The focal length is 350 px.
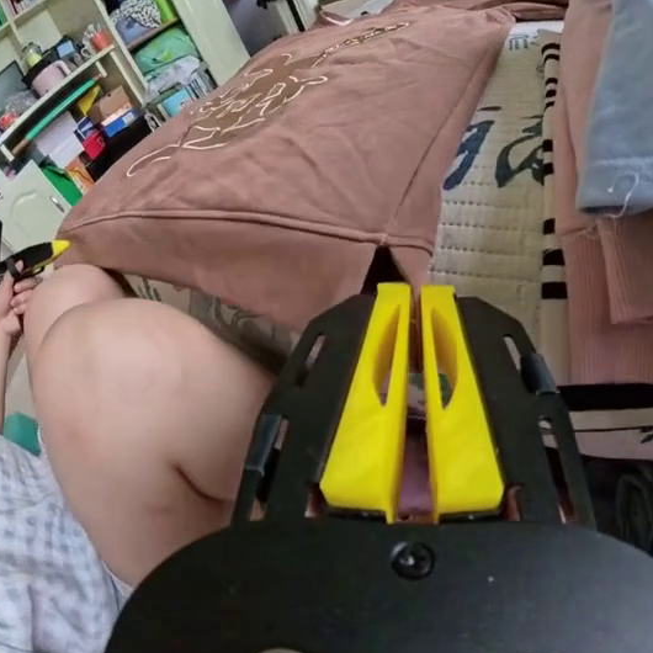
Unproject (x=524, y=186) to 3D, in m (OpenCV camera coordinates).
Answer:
(0.117, -0.085, 0.176)

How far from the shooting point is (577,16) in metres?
0.166

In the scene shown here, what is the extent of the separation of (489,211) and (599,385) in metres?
0.120

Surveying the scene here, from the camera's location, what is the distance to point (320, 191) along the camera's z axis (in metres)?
0.225

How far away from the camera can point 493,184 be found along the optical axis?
18.9 cm

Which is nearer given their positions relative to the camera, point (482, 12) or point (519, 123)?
point (519, 123)

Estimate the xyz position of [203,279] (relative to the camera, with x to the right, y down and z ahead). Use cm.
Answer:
(-11.1, -4.0, 30.7)

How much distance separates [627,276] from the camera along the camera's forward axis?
0.112 metres

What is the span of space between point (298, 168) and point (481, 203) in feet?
0.443

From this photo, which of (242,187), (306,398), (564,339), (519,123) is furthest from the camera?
(242,187)

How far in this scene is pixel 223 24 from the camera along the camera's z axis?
203.5 centimetres

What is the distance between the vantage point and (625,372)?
12.7 centimetres

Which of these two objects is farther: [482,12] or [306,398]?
[482,12]

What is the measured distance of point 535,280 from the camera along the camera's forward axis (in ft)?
0.540

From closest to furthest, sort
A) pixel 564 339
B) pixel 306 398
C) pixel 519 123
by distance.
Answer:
pixel 306 398 → pixel 564 339 → pixel 519 123

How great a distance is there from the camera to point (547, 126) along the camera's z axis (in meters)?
0.182

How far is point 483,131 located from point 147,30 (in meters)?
2.743

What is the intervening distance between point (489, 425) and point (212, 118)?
52.5 centimetres

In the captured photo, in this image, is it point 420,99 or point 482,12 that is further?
point 482,12

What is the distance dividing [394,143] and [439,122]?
4.1 cm

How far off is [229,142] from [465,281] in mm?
284

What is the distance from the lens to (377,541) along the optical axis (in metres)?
0.051

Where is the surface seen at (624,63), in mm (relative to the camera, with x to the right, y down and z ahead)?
(132, -124, 91)
